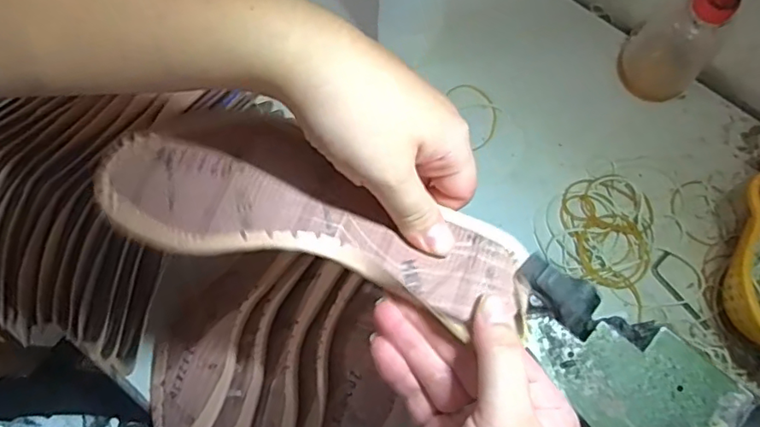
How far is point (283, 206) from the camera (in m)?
0.270
